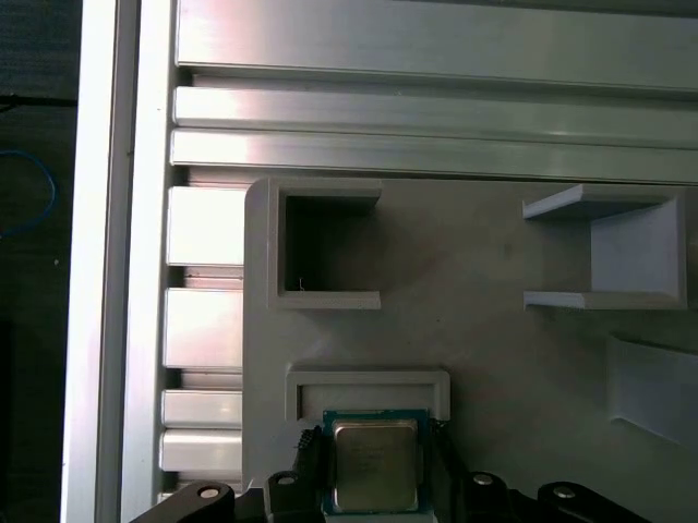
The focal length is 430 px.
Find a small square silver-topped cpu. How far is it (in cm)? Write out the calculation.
Pixel: (376, 451)
Endpoints: (336, 466), (418, 466)
Size in pixels = 418 - 336 = 82 px
True size ≈ 2.7 cm
Depth = focal length * true size / size in pixels = 430 * 2.7 / 82 = 14.2 cm
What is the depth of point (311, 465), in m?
0.117
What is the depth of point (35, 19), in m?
1.012
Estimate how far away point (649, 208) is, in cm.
13.8
